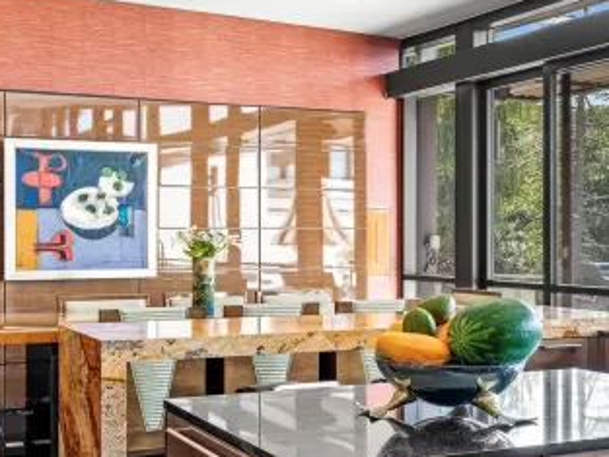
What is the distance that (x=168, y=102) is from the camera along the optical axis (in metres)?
7.86

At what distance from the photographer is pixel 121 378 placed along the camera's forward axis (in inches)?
138

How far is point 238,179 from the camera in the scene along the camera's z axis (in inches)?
319

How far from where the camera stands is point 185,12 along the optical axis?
8.20 m

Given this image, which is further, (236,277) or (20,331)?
(236,277)

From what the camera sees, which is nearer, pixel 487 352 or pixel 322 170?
pixel 487 352

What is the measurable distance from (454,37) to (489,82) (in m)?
0.81

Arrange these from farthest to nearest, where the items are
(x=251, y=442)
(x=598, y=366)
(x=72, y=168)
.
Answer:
(x=72, y=168) → (x=598, y=366) → (x=251, y=442)

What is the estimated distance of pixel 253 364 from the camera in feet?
17.0

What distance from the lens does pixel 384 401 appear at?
2.30 m

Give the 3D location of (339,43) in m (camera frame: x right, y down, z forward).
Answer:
(0.34, -1.82, 9.02)

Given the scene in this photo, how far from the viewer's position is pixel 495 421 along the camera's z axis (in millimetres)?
2058

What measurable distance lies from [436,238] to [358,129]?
4.28ft

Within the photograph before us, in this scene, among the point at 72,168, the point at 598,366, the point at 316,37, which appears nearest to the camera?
the point at 598,366

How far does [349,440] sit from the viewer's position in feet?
6.21

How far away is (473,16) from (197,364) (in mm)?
4516

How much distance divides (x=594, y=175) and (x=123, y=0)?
4.19 m

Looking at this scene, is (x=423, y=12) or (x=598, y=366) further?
(x=423, y=12)

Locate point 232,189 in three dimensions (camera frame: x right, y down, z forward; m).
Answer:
(-0.64, -0.34, 8.08)

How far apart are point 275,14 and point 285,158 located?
4.39 ft

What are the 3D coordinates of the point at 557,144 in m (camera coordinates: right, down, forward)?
(2.00, -0.66, 7.28)

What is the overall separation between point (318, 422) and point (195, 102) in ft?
20.5

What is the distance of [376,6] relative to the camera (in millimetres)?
8124
